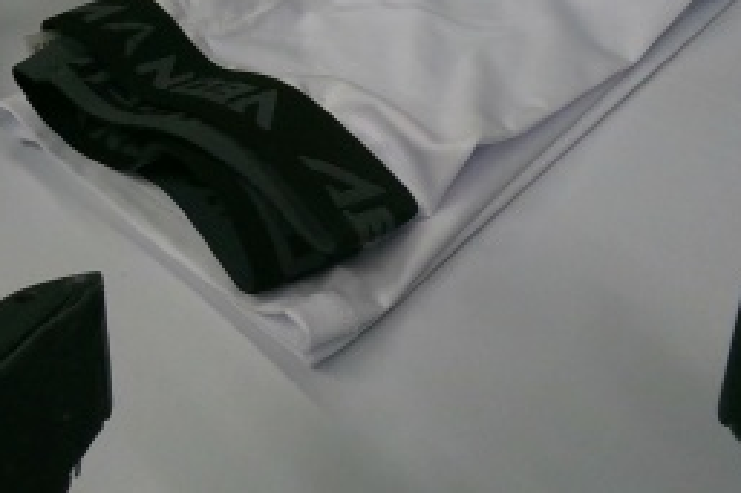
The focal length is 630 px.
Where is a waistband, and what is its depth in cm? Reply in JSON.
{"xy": [217, 139], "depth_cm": 17.9}
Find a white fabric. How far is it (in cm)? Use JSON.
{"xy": [462, 15], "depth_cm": 25.3}
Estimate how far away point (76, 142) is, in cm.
21.8
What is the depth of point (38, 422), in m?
0.072
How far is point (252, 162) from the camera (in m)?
0.173
